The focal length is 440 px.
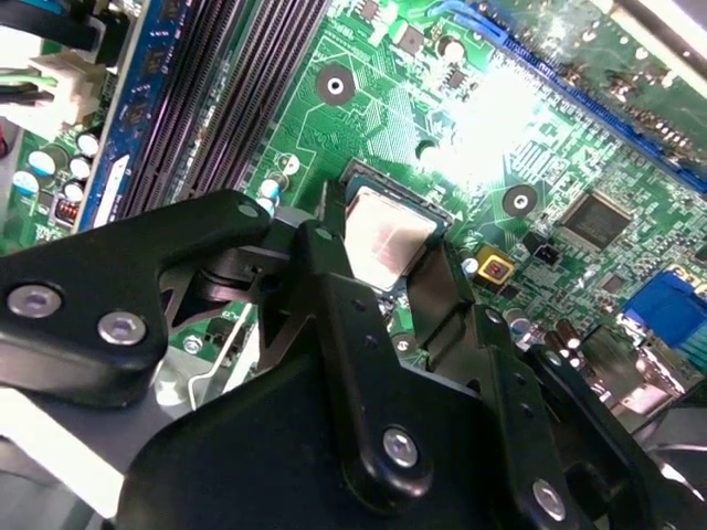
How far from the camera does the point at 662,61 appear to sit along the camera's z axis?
6.7 cm

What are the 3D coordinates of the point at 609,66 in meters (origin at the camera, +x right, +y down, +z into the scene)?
(0.051, -0.039, 0.085)

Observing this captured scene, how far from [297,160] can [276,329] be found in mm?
64

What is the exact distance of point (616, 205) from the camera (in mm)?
155

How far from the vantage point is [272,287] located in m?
0.114

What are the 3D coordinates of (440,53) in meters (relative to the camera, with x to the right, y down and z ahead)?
(0.026, -0.063, 0.130)

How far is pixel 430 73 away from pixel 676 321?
0.124 m

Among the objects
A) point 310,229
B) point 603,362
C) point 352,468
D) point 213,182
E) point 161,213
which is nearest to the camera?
point 352,468

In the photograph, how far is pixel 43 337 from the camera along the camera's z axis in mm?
59

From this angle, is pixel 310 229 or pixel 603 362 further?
pixel 603 362

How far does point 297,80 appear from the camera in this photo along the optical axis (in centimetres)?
13.4

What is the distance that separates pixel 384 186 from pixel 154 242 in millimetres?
84

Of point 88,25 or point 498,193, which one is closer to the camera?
point 88,25

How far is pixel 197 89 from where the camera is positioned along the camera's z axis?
13.0cm

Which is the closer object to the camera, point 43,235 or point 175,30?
point 175,30

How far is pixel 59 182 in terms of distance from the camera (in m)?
0.144

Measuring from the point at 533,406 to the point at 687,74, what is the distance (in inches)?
2.53

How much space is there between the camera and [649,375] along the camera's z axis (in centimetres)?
15.8

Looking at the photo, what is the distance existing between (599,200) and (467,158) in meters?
0.051

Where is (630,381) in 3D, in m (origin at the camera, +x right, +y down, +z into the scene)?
(0.101, 0.043, 0.158)

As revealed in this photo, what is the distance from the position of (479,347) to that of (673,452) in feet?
0.259

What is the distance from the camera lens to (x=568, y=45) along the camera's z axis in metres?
0.090

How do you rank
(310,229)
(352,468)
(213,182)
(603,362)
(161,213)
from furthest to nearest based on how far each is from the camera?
(603,362)
(213,182)
(310,229)
(161,213)
(352,468)
